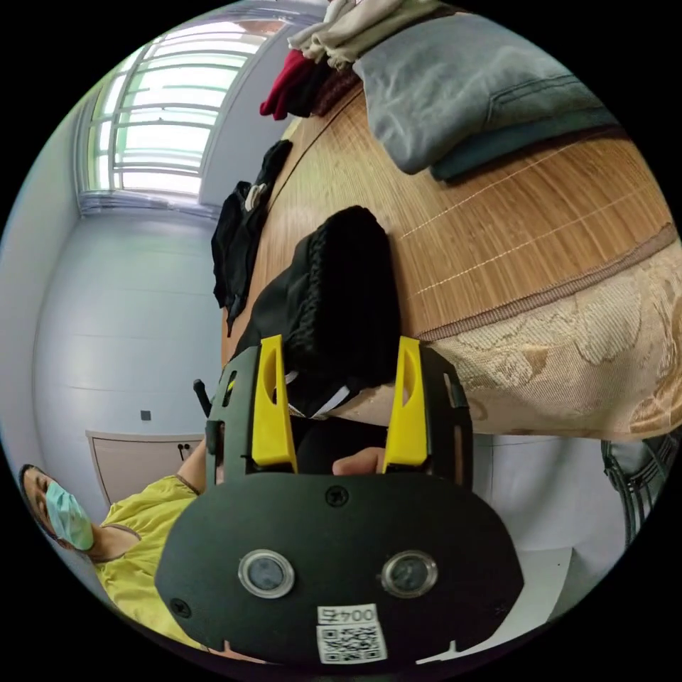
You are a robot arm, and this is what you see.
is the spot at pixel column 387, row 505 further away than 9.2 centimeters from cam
No.
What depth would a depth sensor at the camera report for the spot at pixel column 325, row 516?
About 4.0 centimeters.
